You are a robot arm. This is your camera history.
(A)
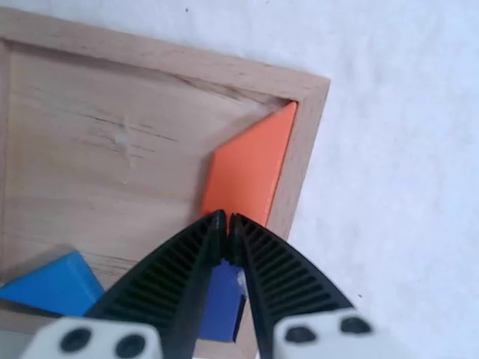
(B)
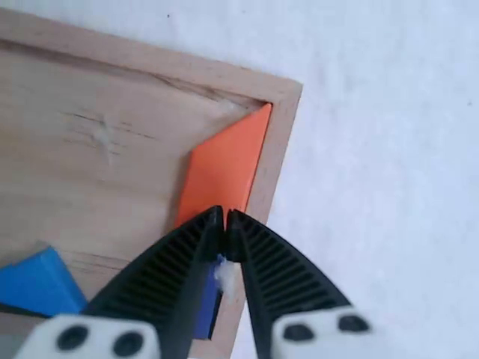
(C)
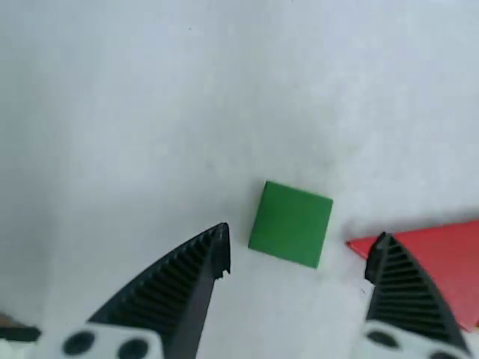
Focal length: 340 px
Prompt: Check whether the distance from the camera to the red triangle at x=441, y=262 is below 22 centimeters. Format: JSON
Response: {"estimate": true}

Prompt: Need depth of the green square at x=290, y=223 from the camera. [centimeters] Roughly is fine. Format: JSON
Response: {"estimate_cm": 17}

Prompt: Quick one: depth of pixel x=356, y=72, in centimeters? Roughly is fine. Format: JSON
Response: {"estimate_cm": 19}

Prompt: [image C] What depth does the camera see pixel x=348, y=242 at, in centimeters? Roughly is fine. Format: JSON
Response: {"estimate_cm": 17}

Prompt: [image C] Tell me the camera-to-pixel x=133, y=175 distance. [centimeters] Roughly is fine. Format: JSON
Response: {"estimate_cm": 18}

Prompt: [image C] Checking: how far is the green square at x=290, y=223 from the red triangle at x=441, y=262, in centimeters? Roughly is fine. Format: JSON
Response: {"estimate_cm": 8}

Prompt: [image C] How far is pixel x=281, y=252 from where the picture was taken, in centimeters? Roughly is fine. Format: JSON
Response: {"estimate_cm": 17}

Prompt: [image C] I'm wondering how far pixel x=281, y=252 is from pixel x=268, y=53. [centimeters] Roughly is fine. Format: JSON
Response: {"estimate_cm": 11}

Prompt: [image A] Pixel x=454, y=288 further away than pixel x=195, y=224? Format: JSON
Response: {"estimate": true}

